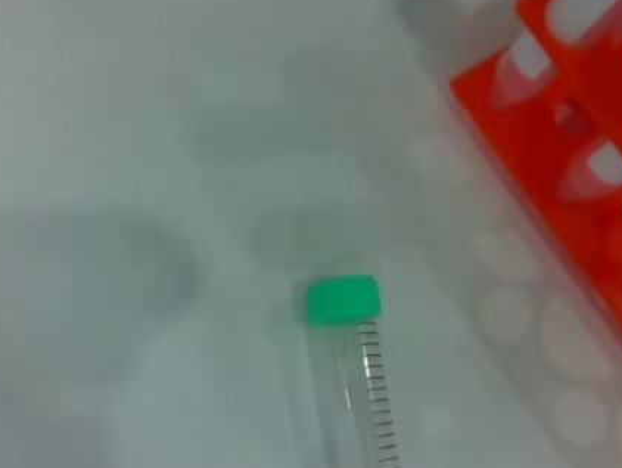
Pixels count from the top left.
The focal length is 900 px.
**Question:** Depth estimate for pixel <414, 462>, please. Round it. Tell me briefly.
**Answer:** Pixel <414, 462> sits about 26 centimetres away.

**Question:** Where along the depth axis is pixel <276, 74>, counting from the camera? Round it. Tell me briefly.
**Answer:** Approximately 29 centimetres.

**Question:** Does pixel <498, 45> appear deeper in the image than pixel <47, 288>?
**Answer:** Yes

